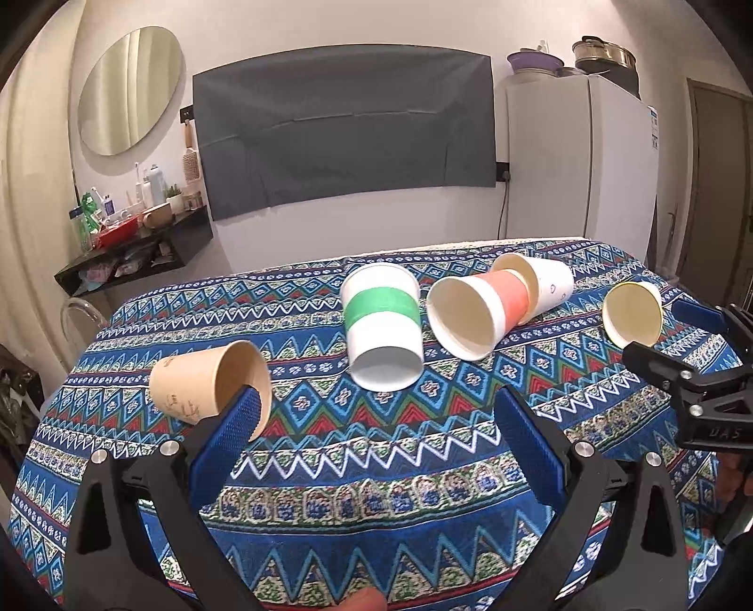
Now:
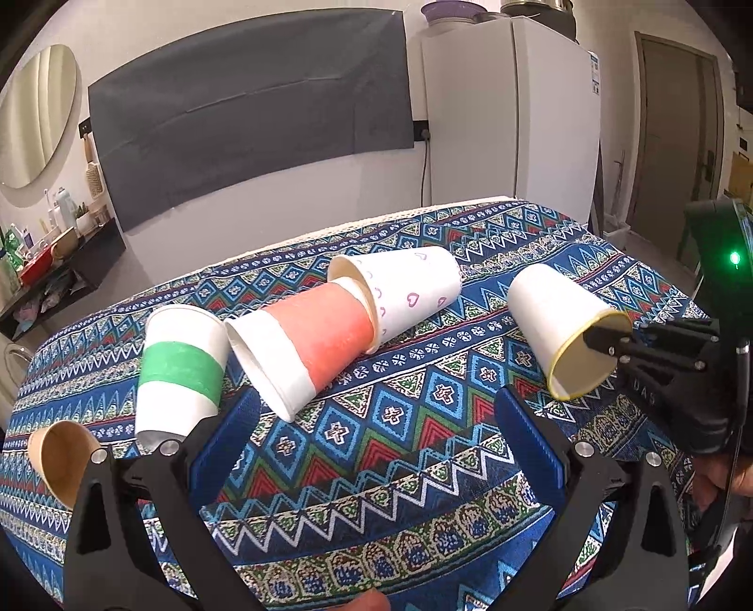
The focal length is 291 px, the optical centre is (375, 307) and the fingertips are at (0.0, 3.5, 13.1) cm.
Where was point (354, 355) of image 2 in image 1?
[515, 322]
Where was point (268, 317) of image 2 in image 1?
[482, 281]
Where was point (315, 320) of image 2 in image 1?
[506, 289]
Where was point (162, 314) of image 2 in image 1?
[375, 268]
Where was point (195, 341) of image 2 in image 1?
[410, 294]
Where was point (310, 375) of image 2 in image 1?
[506, 323]
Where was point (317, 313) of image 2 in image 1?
[506, 285]
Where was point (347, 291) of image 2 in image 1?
[516, 277]
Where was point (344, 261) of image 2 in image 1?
[512, 257]
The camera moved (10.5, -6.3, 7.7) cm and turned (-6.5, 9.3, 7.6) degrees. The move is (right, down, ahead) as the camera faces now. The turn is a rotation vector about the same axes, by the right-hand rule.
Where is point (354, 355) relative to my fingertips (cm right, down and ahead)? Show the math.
Same point in image 1: (515, 322)
Lens distortion: too large to triangulate
Estimated depth: about 18.7 cm
Right of the camera = (x - centre x) * depth / focal length = (354 - 375) * 18.7 / 291 = -1.3 cm
Down from the camera = (y - centre y) * depth / focal length = (355 - 307) * 18.7 / 291 = 3.1 cm
From the fingertips = (right, down, depth) - fingertips = (-1.3, 3.1, 18.7) - (0.0, 3.5, 13.1) = (-1.3, -0.4, 5.6) cm
If I closed now, would that point be between the fingertips? no
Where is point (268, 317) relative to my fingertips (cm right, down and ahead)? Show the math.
Same point in image 1: (482, 281)
Lens distortion: too large to triangulate
Estimated depth: about 15.8 cm
Right of the camera: about -6.1 cm
Down from the camera: about 0.6 cm
From the fingertips = (right, down, depth) - fingertips = (-6.1, 0.6, 15.8) - (0.0, 3.5, 13.1) = (-6.1, -2.9, 2.7) cm
If I closed now, would that point be between the fingertips? no
